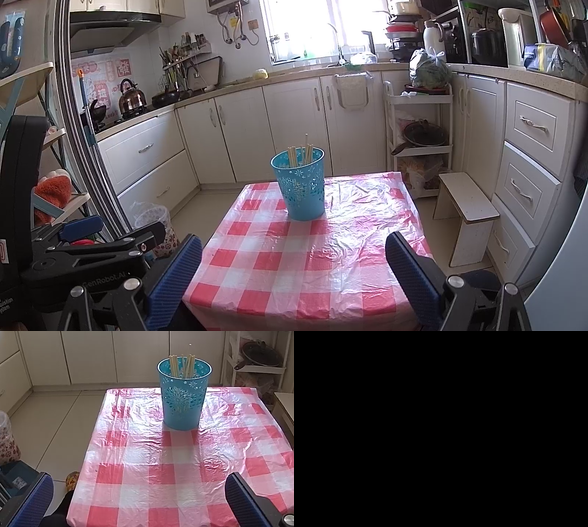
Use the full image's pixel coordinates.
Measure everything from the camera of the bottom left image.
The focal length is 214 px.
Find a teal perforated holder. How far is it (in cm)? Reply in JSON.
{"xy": [184, 396], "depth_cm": 48.2}
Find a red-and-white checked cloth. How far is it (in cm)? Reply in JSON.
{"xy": [188, 476], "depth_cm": 43.0}
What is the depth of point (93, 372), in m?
1.52
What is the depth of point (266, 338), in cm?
116.2
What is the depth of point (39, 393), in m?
1.64
